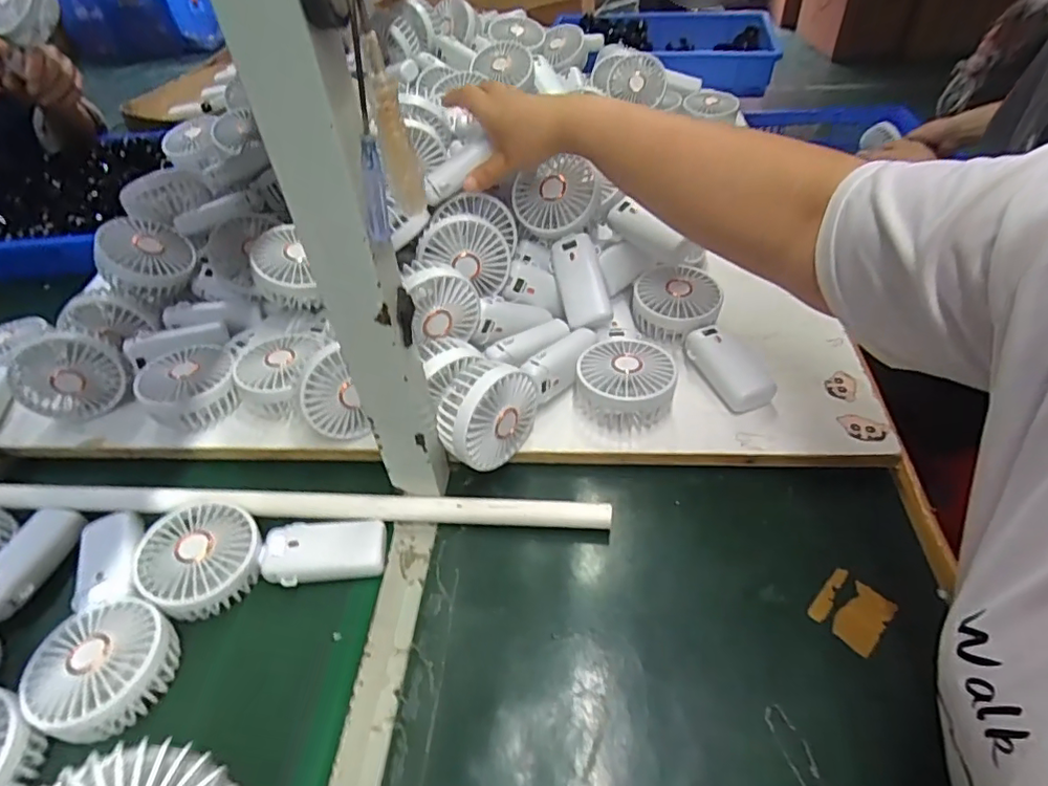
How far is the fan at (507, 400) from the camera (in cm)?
52.4
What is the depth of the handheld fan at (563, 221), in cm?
59.7
